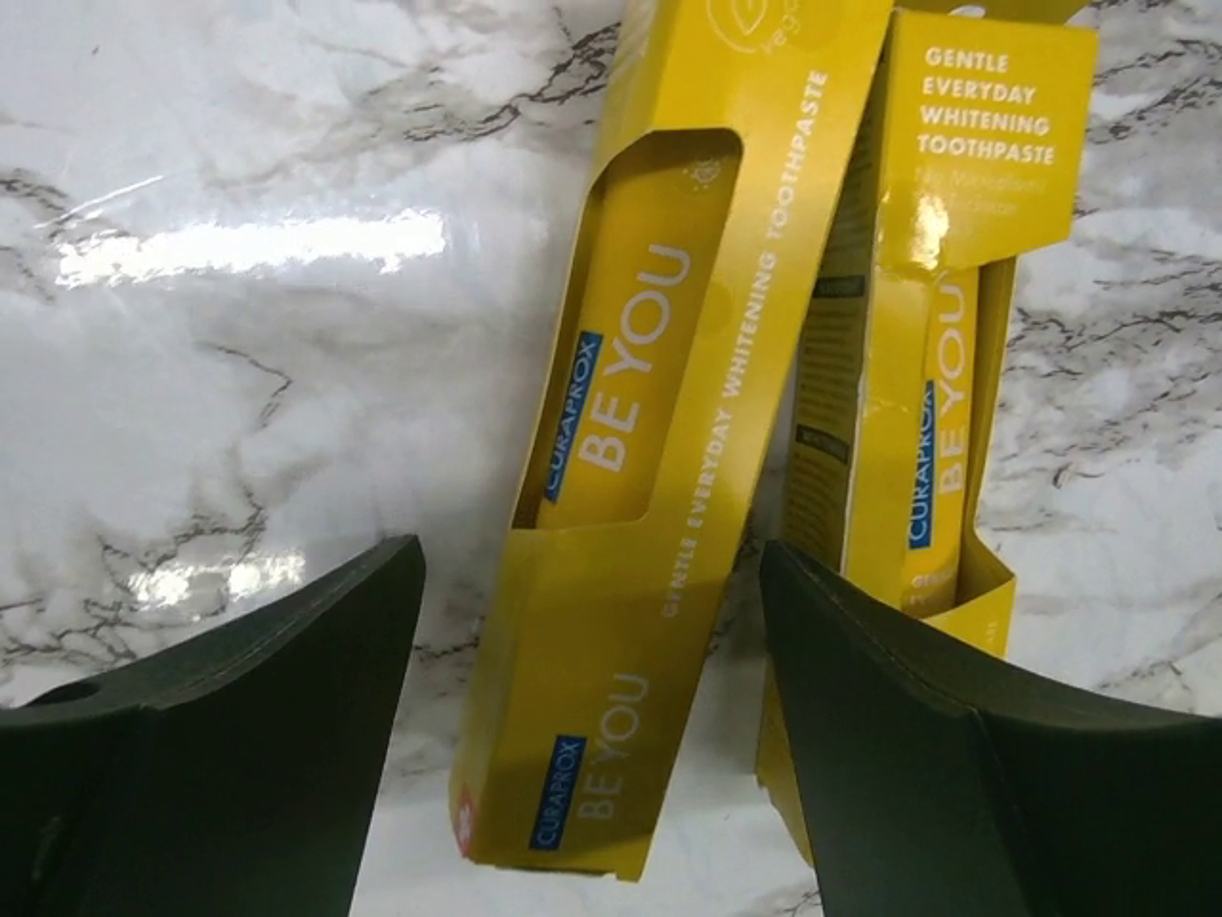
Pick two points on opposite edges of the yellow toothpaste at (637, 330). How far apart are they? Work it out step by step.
Real size ~ 1.9 cm
Edges: (580, 319), (692, 341)
Apparent size = sqrt((692 - 580)**2 + (341 - 319)**2) = 114 px
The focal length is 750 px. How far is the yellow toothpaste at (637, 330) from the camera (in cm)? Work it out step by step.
Distance from the camera = focal length * real size / apparent size = 750 * 1.9 / 114 = 12.5 cm
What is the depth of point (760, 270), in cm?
11.3
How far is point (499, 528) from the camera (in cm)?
15.5
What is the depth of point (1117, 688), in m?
0.20
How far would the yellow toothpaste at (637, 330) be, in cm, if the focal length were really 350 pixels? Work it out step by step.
Distance from the camera = focal length * real size / apparent size = 350 * 1.9 / 114 = 5.8 cm
